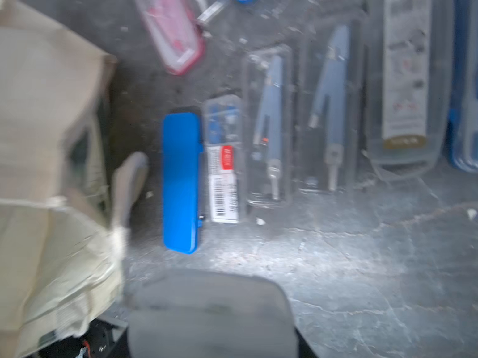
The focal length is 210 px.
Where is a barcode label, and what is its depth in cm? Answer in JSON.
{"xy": [223, 178], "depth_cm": 25.3}
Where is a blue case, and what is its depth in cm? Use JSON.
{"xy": [182, 147], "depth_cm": 26.3}
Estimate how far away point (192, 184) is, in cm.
25.9
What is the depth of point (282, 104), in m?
0.21
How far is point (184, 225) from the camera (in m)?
0.27
